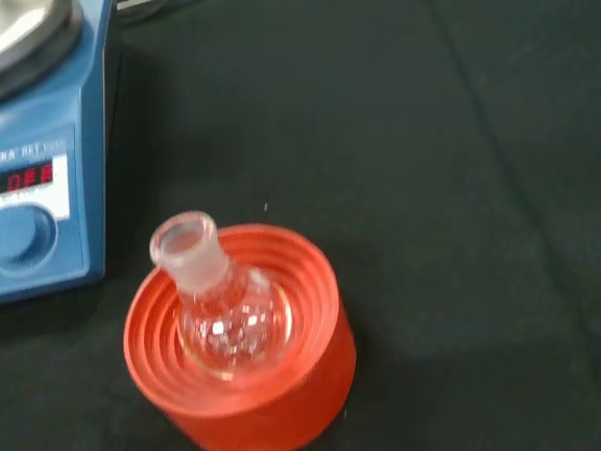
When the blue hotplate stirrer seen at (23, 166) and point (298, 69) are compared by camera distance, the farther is point (298, 69).
